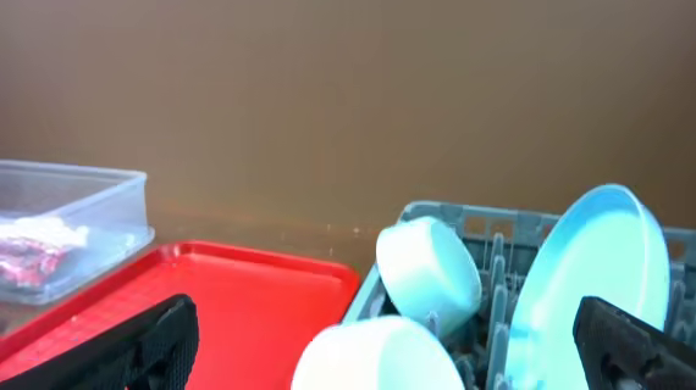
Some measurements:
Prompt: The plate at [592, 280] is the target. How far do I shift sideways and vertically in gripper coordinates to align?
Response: It's 6.3 inches right and 5.3 inches down in the gripper's frame.

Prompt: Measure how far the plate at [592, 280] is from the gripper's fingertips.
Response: It measures 10.7 inches.

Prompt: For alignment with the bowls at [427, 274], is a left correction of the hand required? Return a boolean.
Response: False

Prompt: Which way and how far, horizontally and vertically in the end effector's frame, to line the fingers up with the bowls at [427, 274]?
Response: Aligning the claw with the bowls at [427, 274] in the tool frame takes 1.3 inches right and 5.9 inches down.

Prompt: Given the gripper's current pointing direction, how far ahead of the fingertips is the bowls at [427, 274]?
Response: Around 7.8 inches forward.

